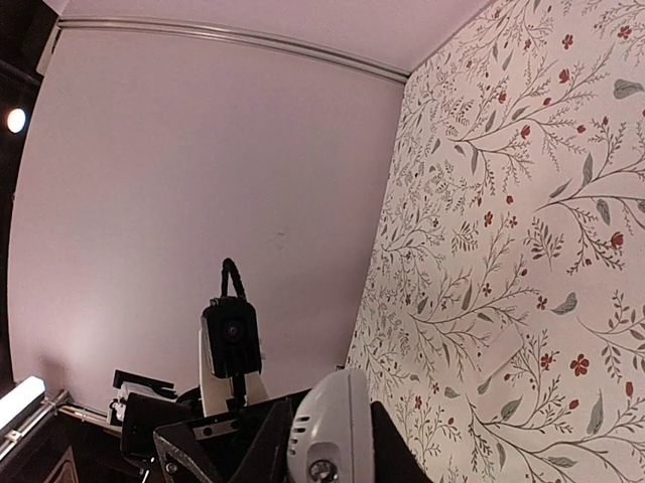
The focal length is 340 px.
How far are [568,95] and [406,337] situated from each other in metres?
0.390

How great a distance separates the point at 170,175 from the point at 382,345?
0.573 meters

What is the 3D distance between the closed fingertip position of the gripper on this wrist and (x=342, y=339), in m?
0.738

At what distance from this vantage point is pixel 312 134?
0.758 meters

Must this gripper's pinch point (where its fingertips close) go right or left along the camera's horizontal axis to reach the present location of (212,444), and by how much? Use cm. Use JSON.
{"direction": "left", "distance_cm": 7.6}

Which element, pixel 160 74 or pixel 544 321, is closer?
pixel 544 321

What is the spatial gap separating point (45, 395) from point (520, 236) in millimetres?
1085

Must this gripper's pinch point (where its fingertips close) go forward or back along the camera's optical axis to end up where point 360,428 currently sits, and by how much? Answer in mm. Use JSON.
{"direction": "back", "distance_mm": 32}

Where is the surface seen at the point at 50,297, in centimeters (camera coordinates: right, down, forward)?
(-70.5, 14.7, 68.6)

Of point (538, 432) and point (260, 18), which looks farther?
point (260, 18)

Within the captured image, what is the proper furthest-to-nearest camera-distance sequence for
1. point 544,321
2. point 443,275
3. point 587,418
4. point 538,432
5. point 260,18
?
point 260,18
point 443,275
point 544,321
point 538,432
point 587,418

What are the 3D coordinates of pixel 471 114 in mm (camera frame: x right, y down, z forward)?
(200, -172, 420)

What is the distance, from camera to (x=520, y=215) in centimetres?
29.8

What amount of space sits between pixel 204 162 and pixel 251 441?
648mm

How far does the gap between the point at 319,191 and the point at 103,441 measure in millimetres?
966

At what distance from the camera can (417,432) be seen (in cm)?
38.5

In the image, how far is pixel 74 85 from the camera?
648 mm

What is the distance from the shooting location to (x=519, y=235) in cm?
29.5

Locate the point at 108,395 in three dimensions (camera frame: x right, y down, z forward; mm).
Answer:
(-576, 416, 729)

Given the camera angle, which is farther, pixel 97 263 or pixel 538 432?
pixel 97 263

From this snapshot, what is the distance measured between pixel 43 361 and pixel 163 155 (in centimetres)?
67.1

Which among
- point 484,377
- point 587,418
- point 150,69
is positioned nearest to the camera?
point 587,418

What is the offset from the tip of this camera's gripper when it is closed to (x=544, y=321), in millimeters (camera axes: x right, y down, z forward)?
(181, 15, 147)

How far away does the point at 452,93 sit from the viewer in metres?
0.487

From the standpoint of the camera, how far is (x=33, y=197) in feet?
2.155

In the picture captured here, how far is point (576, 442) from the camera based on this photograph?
0.169 metres

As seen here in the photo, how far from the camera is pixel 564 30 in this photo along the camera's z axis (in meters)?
0.239
